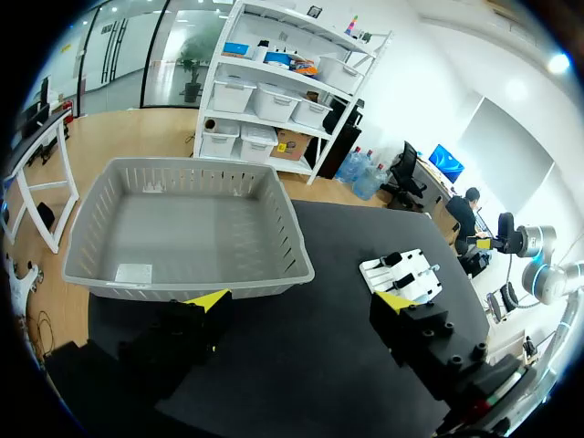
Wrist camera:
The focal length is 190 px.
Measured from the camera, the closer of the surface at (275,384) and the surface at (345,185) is the surface at (275,384).
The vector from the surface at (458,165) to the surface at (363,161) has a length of 1.62 metres.
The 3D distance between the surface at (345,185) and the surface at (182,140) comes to 2.05 metres.
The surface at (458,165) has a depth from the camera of 2.08 metres.
